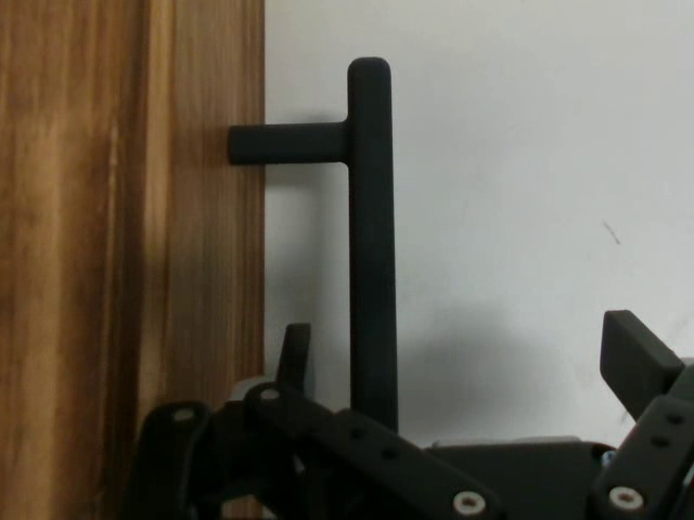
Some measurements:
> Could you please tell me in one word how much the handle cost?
Unknown
> How far does the camera sit from the handle bar at column 373, row 238? Tell me briefly.
Maybe 20.8 cm.
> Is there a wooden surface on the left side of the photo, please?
Yes, there is a brown wooden surface on the left side.
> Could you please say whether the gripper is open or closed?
The gripper is open.
